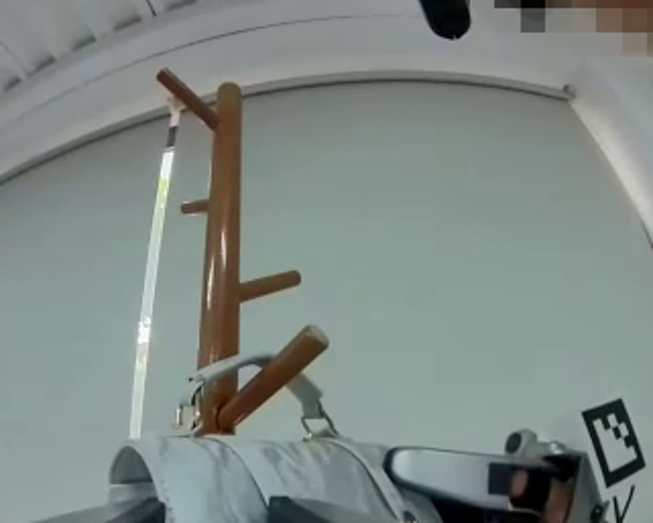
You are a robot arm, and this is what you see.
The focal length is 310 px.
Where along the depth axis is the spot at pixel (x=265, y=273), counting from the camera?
80.7 centimeters

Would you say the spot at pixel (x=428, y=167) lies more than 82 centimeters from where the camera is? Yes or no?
yes

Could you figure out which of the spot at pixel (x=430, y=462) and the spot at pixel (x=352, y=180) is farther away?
the spot at pixel (x=352, y=180)

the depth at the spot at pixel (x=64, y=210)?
95.3 centimeters

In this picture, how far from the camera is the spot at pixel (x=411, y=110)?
120.4 centimeters

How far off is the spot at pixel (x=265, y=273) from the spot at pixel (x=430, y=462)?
68.7 centimeters

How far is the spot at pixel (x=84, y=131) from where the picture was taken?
115.5 centimeters

